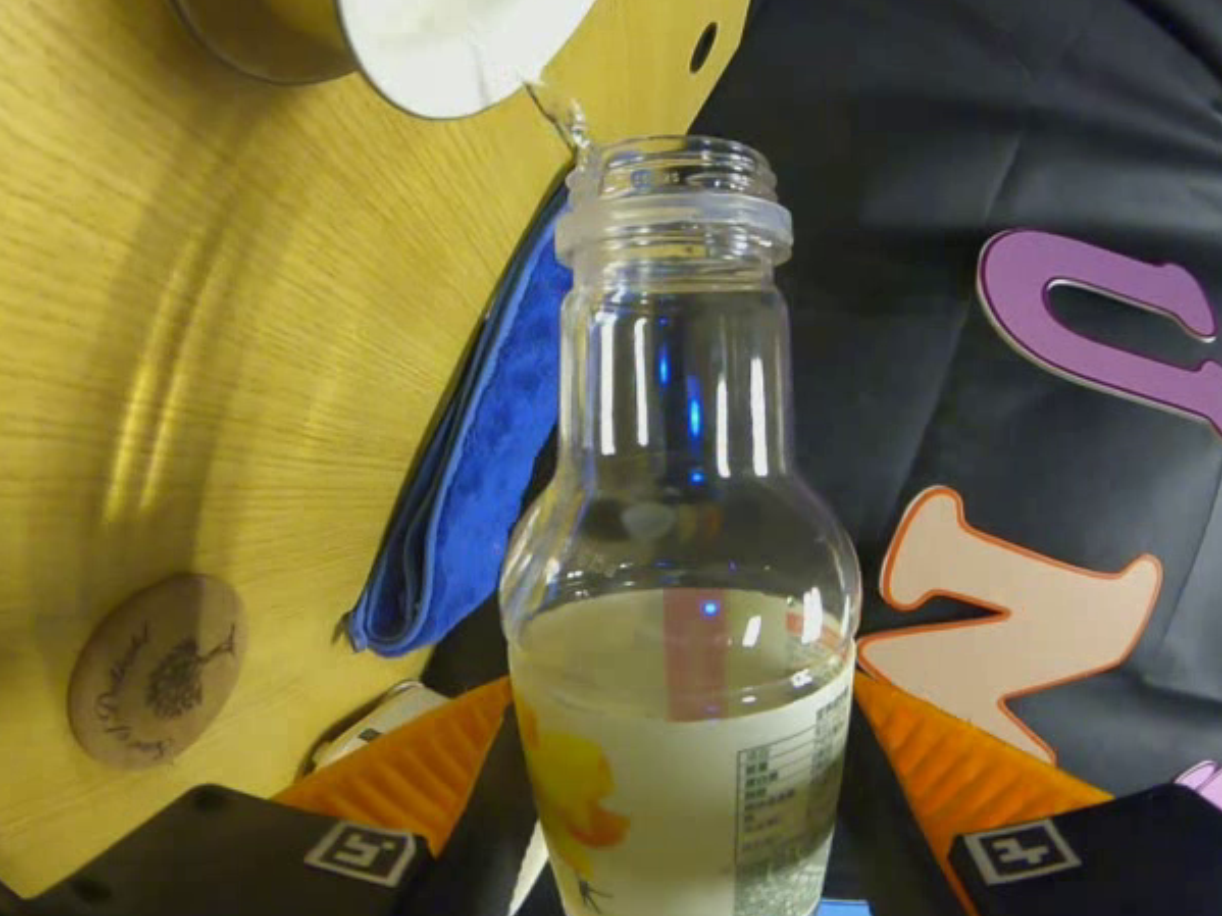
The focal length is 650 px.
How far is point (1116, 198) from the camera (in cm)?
62.6
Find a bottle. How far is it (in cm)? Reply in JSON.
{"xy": [682, 562], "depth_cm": 9.3}
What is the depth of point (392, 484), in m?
0.351
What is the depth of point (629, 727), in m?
0.086
